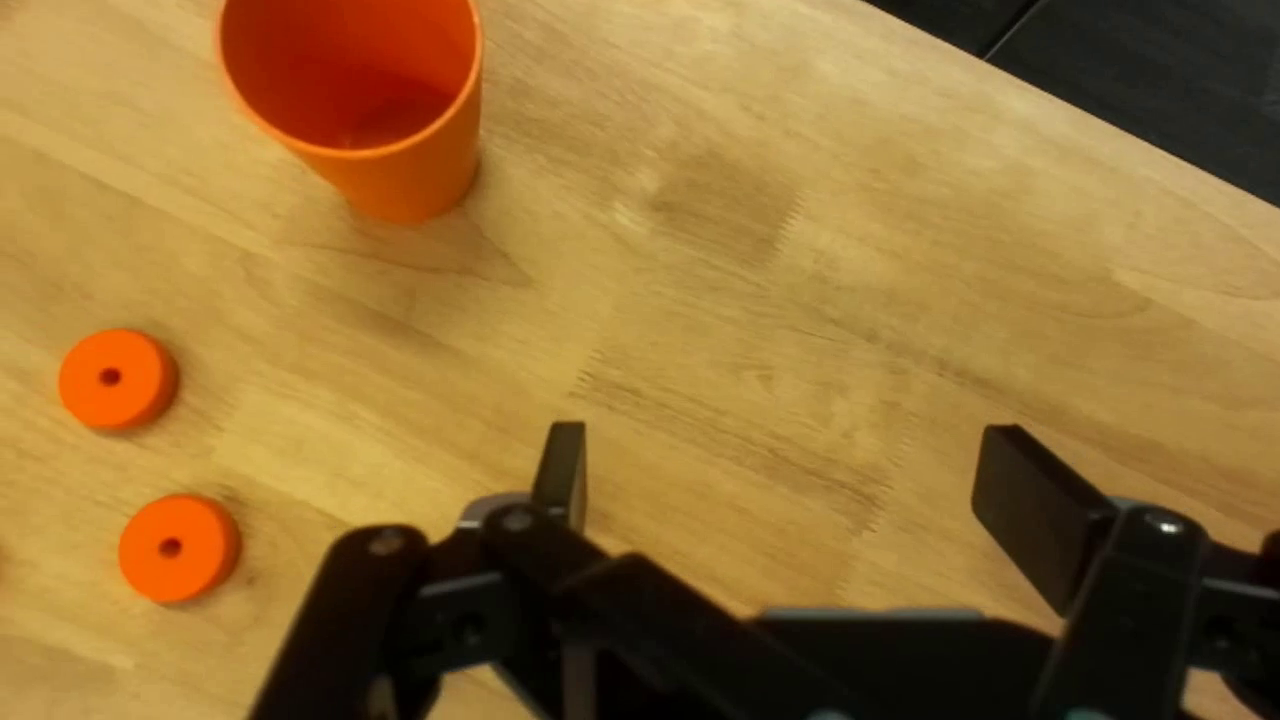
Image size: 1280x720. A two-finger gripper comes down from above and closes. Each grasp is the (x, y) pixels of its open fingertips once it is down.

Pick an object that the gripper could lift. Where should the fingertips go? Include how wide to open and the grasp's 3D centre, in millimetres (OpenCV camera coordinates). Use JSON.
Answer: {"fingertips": [[94, 456], [152, 306]], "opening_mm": 58, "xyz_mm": [-191, 6, 270]}

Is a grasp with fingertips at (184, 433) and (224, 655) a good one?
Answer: Yes

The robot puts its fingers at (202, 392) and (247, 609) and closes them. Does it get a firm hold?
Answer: No

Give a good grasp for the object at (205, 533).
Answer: [[179, 465], [189, 629]]

